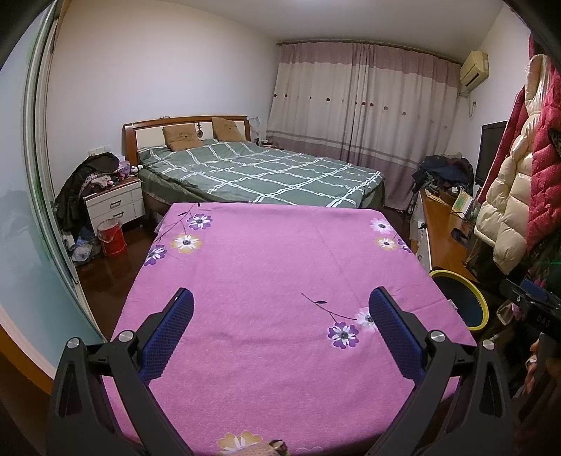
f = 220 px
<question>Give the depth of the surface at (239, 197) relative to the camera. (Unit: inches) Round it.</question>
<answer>Roughly 47 inches from the viewpoint.</answer>
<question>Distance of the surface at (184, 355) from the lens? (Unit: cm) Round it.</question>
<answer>Approximately 23 centimetres.</answer>
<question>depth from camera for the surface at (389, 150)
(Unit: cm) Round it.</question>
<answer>Somewhere near 265 centimetres.</answer>
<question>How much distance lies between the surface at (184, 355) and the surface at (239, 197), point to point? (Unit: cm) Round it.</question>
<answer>Around 103 centimetres, point to point.</answer>
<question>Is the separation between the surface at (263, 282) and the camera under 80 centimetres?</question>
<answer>yes</answer>
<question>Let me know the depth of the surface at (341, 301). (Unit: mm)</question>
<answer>I'd say 340 millimetres.</answer>
